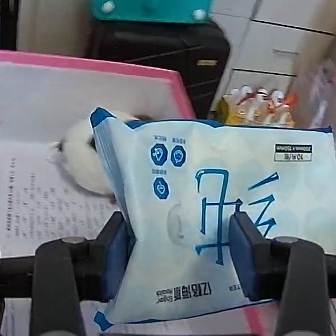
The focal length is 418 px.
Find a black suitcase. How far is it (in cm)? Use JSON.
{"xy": [165, 54], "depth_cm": 99.1}
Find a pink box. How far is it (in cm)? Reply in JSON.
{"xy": [64, 66], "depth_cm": 36.7}
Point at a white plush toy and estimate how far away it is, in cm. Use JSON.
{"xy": [81, 156], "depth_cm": 35.3}
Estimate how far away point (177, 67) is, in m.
1.026
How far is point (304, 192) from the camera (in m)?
0.179
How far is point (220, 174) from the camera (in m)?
0.163
